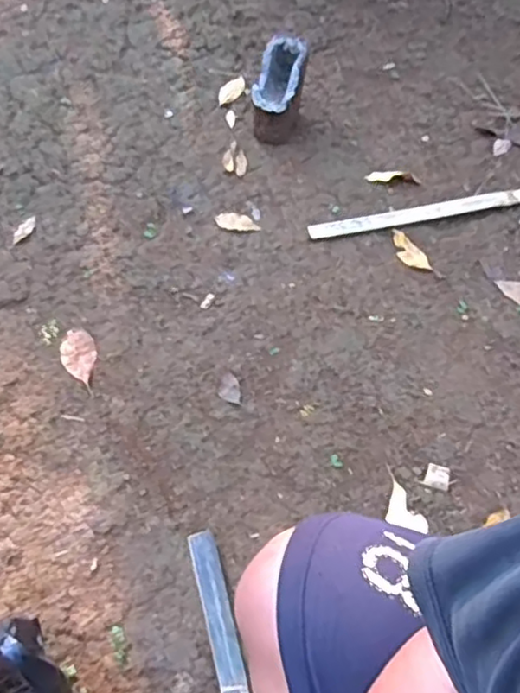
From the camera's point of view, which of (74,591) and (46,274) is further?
(46,274)

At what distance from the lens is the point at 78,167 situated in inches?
48.60

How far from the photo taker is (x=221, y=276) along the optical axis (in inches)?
43.45

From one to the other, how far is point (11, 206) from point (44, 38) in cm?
48.8

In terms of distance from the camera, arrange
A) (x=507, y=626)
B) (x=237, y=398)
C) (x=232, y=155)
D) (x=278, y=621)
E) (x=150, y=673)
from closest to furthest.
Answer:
(x=507, y=626) → (x=278, y=621) → (x=150, y=673) → (x=237, y=398) → (x=232, y=155)

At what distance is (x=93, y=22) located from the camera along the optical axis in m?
1.464

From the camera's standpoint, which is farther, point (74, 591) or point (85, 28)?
point (85, 28)

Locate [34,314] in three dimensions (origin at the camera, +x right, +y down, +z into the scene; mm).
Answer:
(-371, -52, 1059)

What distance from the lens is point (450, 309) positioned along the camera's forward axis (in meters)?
1.057

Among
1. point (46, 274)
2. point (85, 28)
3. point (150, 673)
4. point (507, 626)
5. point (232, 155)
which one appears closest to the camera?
point (507, 626)

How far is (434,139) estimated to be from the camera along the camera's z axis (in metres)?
1.267

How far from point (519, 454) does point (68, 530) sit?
62.9cm

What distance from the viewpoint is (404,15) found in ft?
4.901

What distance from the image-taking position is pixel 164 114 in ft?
4.359

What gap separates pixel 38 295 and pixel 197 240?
28.8cm

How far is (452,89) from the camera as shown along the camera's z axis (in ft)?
4.370

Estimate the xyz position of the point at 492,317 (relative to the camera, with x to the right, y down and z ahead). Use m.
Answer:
(0.361, -0.043, 1.044)

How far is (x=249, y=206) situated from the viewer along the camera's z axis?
3.931 feet

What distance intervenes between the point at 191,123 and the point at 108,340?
1.697 feet

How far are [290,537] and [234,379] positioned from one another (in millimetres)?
531

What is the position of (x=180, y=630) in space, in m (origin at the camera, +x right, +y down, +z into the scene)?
(-0.099, 0.355, 0.785)

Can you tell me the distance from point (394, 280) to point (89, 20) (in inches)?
36.36

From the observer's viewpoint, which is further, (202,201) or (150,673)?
(202,201)
